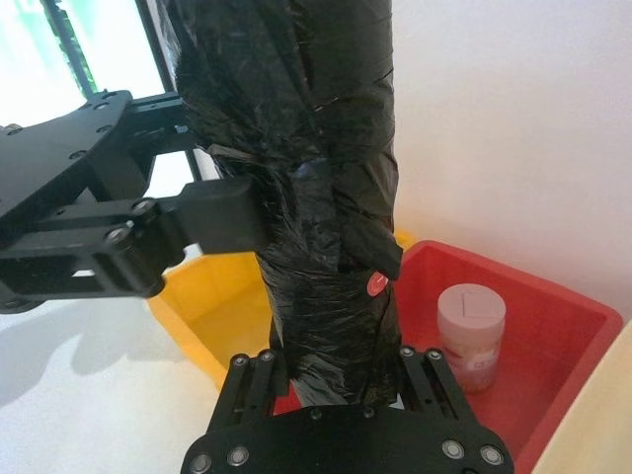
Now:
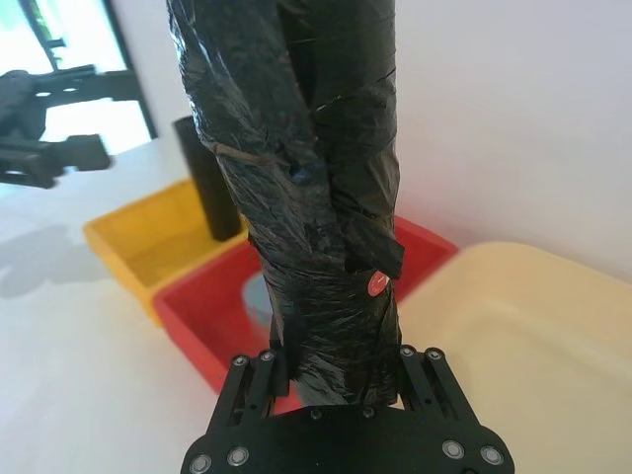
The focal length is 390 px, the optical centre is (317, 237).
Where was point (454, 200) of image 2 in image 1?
[544, 241]
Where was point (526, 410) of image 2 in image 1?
out of view
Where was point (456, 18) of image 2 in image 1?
[549, 32]
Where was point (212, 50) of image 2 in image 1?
on the gripper
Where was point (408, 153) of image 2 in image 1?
[480, 189]
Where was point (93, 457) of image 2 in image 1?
out of view
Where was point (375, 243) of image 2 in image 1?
on the gripper
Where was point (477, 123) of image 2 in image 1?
[577, 152]
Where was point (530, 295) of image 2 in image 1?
out of view
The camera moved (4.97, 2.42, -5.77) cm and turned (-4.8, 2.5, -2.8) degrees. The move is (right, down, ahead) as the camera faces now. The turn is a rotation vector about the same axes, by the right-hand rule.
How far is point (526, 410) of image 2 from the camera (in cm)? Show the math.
In image 1: out of view, so can't triangulate
Depth ~ 31.4 cm
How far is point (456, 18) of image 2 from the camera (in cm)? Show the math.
In image 1: (549, 32)
Lens distortion: small
Corrected for the turn = (549, 32) rotated by (4.8, -2.5, 2.8) degrees = (547, 6)
Parallax in x = 547 - 456 = 91 px
Pixels from centre = 547 - 317 = 230 px
Depth = (focal length * move right - pixels from centre * move ahead) / parallax = (390 * 4.97 - 230 * (-5.77)) / 91 = (1938.3 - (-1327.1)) / 91 = 3265.4 / 91 = 35.9 cm
